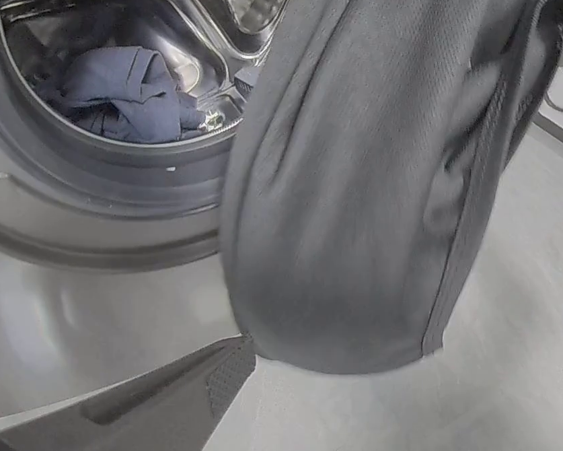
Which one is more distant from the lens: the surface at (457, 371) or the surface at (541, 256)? The surface at (541, 256).
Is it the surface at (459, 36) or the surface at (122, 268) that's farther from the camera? The surface at (122, 268).
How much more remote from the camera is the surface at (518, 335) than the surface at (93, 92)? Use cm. 30.9 centimetres.
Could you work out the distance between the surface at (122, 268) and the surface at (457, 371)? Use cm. 55.9 centimetres.
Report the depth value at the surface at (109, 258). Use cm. 33.8 centimetres.
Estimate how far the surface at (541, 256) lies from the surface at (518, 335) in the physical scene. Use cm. 38.9 centimetres.
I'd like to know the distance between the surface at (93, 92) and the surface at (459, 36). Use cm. 34.3 centimetres.
